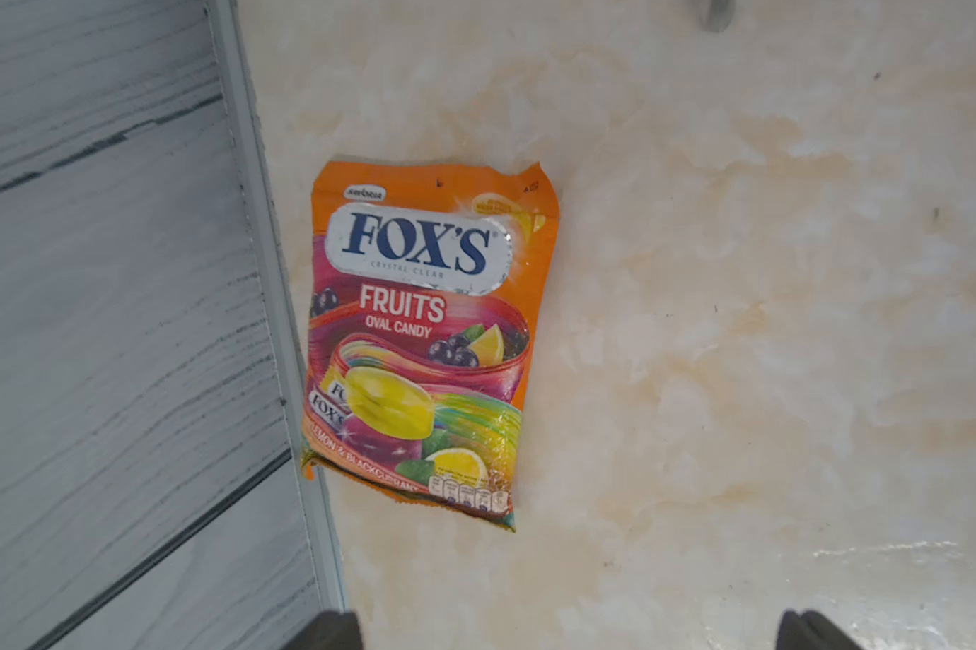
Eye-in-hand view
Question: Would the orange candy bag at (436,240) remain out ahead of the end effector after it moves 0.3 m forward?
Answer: nope

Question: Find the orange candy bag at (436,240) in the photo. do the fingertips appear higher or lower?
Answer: lower

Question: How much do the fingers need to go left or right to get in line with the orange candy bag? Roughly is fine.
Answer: 0.05 m to the left

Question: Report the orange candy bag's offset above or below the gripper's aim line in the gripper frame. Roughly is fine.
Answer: 0.03 m up

